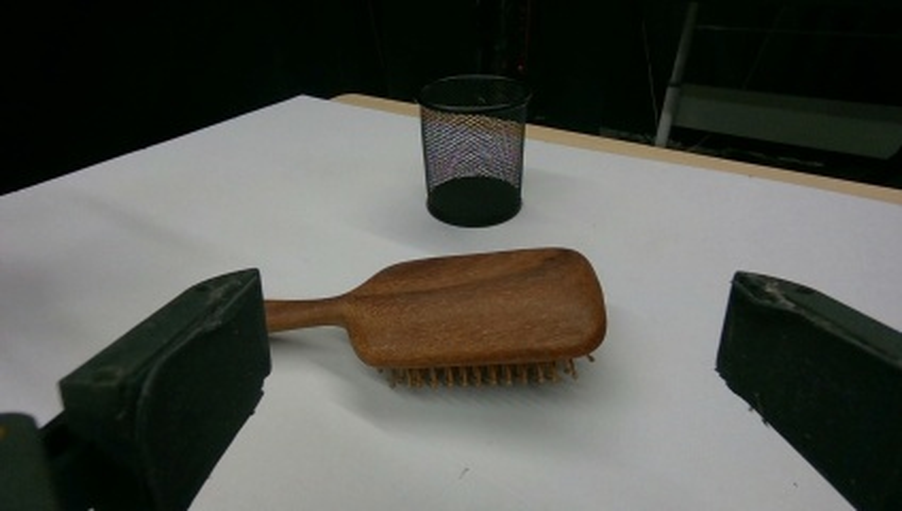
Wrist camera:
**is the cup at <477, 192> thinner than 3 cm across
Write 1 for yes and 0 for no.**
0

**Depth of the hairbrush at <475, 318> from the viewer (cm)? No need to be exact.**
22 cm

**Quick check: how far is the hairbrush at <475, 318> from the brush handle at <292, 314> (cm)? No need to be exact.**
10 cm

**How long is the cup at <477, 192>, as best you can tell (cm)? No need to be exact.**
13 cm

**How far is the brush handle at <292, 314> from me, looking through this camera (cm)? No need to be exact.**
25 cm

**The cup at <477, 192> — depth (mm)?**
359 mm

